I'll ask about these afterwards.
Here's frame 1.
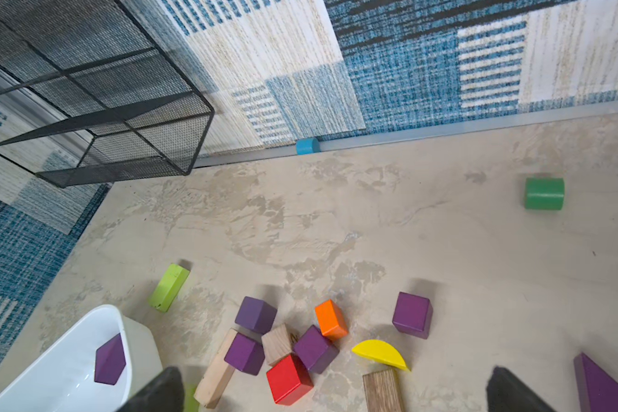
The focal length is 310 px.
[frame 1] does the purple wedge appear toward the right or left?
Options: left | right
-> right
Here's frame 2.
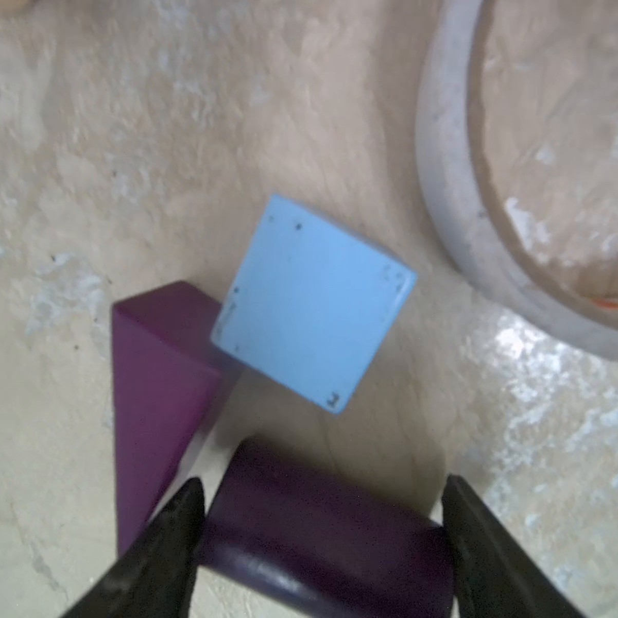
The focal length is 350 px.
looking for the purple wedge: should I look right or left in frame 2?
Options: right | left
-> left
